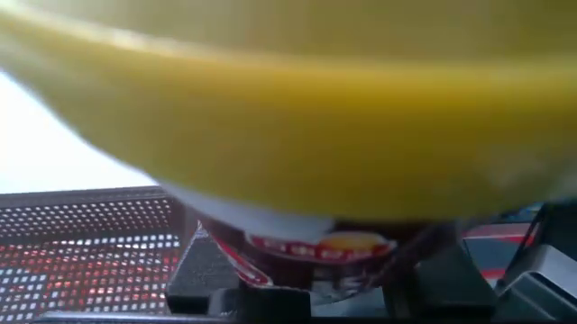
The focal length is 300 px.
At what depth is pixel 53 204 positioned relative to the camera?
0.358 m

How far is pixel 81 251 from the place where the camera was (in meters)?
0.395

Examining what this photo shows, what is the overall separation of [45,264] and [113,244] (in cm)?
8.1

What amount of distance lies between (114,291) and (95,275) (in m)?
0.034

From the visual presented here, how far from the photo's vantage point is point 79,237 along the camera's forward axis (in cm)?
39.9

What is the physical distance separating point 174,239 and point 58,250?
0.482ft

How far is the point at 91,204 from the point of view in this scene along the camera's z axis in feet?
1.186

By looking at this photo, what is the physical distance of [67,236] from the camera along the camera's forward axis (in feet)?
1.296

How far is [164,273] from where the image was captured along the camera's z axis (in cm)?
38.9

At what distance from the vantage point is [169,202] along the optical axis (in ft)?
1.214

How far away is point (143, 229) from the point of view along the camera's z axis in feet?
1.312

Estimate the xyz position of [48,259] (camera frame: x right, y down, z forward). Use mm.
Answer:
(-310, 122, 388)

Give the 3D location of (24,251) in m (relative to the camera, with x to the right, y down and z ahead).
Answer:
(-0.343, 0.112, 0.391)

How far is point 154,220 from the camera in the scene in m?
0.391

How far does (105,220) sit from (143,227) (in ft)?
0.154

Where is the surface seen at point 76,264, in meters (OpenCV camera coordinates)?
(-0.274, 0.128, 0.388)

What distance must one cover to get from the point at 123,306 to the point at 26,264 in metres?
0.139
